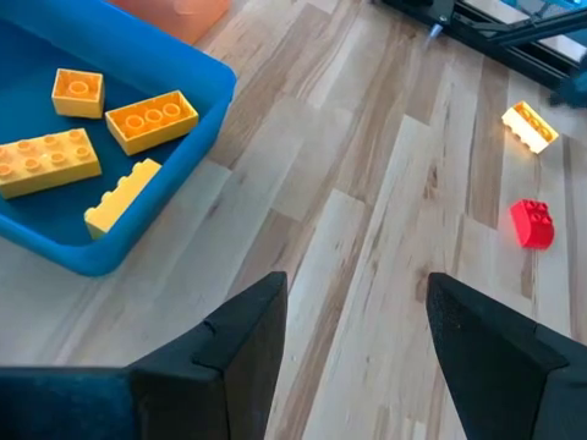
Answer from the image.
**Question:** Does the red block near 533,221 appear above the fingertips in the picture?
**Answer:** Yes.

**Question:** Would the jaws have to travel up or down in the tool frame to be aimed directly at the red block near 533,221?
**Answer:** In the end effector's frame, the vertical direction toward the red block near 533,221 is down.

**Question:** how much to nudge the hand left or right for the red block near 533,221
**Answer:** Looks like 19.8cm to the right.

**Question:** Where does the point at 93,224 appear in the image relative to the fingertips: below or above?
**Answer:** The point at 93,224 appears above the fingertips in the image.

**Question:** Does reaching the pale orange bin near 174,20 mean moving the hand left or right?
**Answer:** From what I can see, left.

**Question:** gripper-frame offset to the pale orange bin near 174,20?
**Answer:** It's 15.5cm to the left, 10.9cm up and 31.2cm forward in the gripper's frame.

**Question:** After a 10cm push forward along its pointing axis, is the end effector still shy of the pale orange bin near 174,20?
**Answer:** Yes

